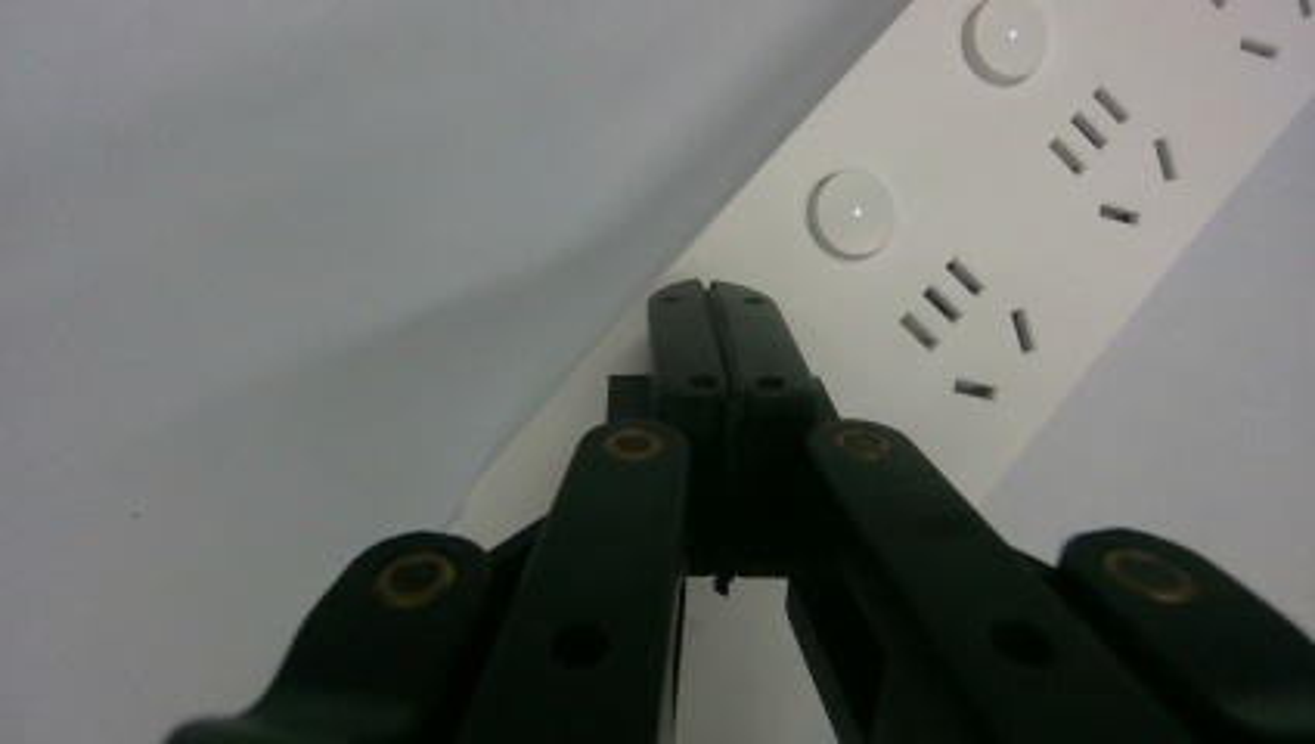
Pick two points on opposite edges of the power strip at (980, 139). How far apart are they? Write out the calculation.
Real size ≈ 6.7 cm
Opposite edges: (872, 51), (1156, 282)
Apparent size = √((1156 − 872)² + (282 − 51)²) = 366 px
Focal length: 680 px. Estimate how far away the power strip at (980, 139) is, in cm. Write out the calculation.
Distance from the camera = focal length × real size ÷ apparent size = 680 × 6.7 ÷ 366 = 12.4 cm
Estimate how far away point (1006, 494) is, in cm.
15.1
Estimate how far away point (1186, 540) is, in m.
0.156
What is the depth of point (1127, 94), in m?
0.122
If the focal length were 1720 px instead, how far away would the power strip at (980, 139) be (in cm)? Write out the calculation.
Distance from the camera = focal length × real size ÷ apparent size = 1720 × 6.7 ÷ 366 = 31.5 cm
